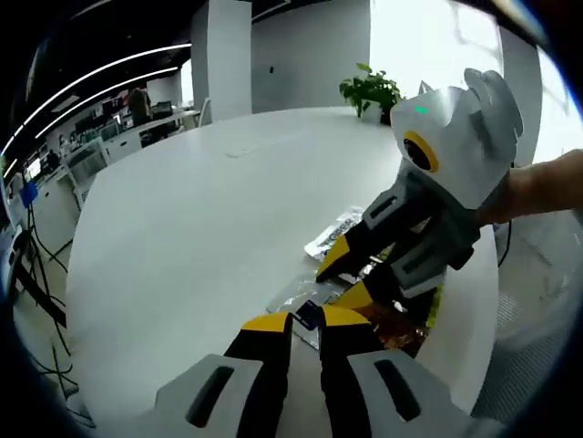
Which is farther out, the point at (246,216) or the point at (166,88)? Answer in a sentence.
Between the point at (246,216) and the point at (166,88), the object deeper in the scene is the point at (166,88).
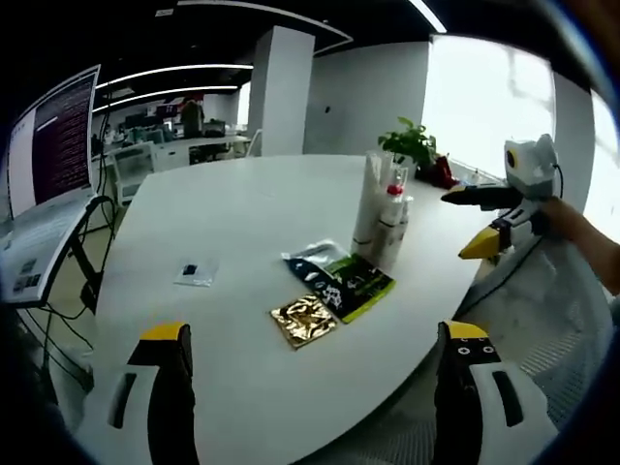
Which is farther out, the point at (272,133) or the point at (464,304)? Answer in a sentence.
Between the point at (272,133) and the point at (464,304), the object deeper in the scene is the point at (272,133).
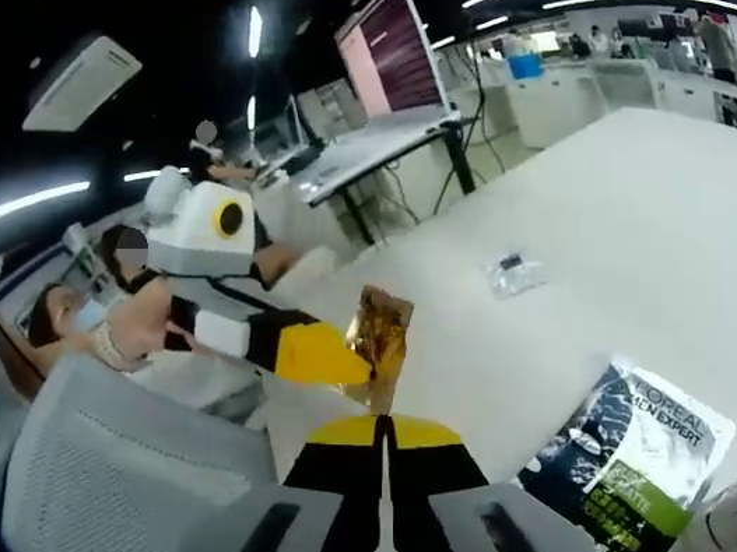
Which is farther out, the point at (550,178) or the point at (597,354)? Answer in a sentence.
Between the point at (550,178) and the point at (597,354), the object deeper in the scene is the point at (550,178).
